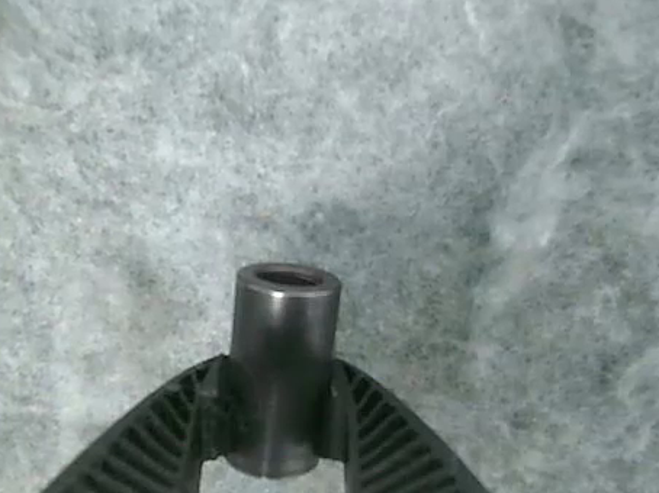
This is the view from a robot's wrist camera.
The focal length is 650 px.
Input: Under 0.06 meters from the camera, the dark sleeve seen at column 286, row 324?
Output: no
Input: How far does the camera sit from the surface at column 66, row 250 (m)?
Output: 0.141
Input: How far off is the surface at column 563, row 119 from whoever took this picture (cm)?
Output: 13.6
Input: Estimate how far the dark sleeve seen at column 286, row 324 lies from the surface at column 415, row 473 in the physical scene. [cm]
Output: 3.2
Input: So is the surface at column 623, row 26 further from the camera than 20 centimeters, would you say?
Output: no
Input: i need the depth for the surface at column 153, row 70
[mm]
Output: 140
